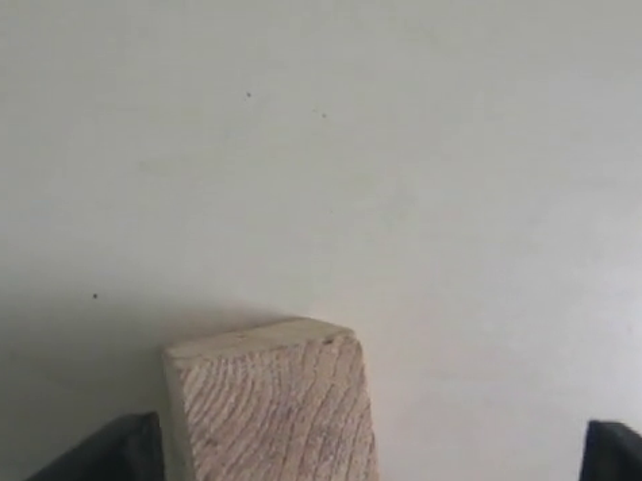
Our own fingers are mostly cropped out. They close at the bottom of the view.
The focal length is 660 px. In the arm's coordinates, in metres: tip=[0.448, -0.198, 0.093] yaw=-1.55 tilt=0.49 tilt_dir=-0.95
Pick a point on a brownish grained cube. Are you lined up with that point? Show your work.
Brownish grained cube: pixel (275, 439)
Spot straight below the gripper: (288, 392)
Gap right in the image ≈ -0.003 m
Gap up in the image ≈ -0.012 m
Image right, in the arm's axes = (cos(yaw), sin(yaw)) = (cos(-1.55), sin(-1.55)) = (0.021, -1.000)
Image up, in the arm's axes = (-sin(yaw), cos(yaw)) = (1.000, 0.021)
Move = gap right * image right + gap up * image up = -0.003 * (0.021, -1.000) + (-0.012) * (1.000, 0.021) = (-0.012, 0.003) m
New position = tip + move = (0.448, -0.198) + (-0.012, 0.003) = (0.436, -0.195) m
Length of the move = sqrt((-0.012)^2 + 0.003^2) = 0.012 m
Lined up (within 0.02 m)? 0.012 < 0.02, so yes
